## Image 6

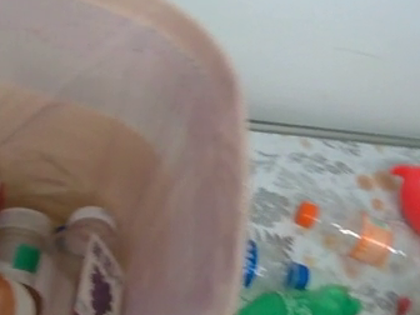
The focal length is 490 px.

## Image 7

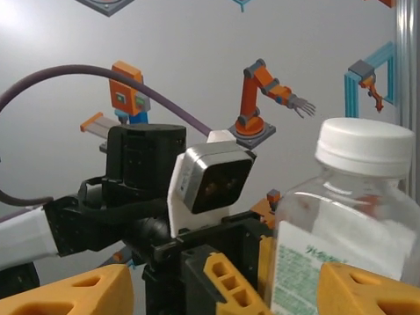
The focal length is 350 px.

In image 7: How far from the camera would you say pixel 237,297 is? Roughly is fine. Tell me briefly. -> Roughly 0.20 m.
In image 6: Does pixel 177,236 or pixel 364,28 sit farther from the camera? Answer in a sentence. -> Pixel 364,28 sits farther back.
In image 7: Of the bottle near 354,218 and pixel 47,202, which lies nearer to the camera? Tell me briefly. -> the bottle near 354,218
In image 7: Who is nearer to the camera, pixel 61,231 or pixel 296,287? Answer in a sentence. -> The nearer one is pixel 296,287.
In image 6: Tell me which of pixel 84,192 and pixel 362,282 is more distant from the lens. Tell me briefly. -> Probably pixel 362,282.
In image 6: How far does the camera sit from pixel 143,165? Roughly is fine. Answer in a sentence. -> It's roughly 0.37 m from the lens.
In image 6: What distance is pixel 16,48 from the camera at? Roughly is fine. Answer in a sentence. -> It's 0.32 m away.
